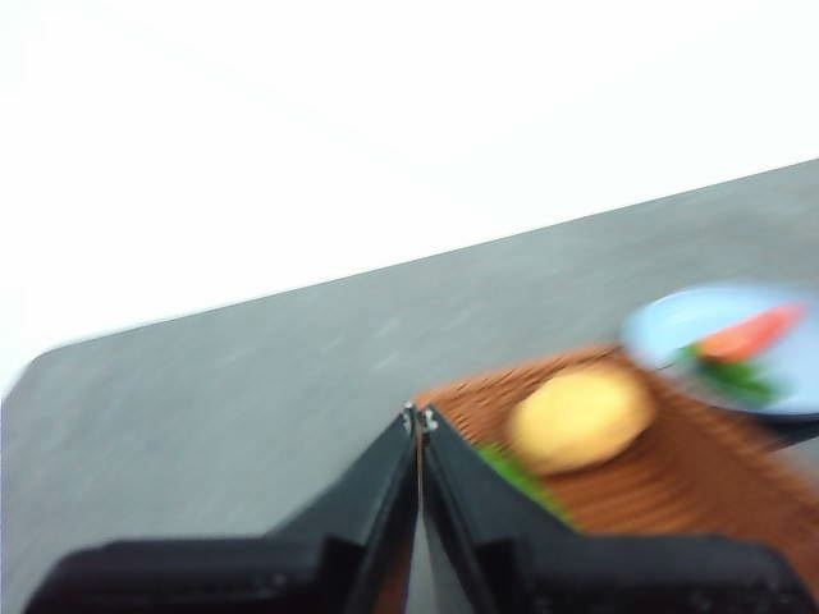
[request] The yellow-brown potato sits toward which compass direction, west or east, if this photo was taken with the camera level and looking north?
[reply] East
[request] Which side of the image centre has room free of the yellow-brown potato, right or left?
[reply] Left
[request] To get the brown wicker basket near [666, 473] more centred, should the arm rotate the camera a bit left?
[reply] No
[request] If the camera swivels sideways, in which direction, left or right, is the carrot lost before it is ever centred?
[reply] Left
